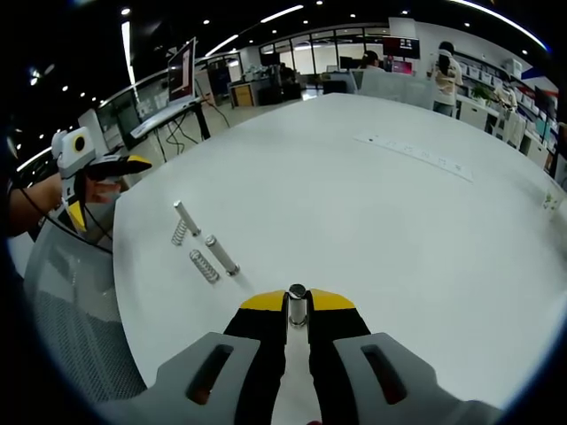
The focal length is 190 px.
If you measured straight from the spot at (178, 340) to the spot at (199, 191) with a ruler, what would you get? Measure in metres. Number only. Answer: 0.273
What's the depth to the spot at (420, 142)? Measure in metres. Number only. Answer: 0.369
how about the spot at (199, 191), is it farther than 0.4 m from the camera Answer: no
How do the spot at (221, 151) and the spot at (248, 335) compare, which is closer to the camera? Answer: spot at (248, 335)
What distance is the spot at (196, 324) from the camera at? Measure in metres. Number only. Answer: 0.150
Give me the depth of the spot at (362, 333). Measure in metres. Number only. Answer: 0.059
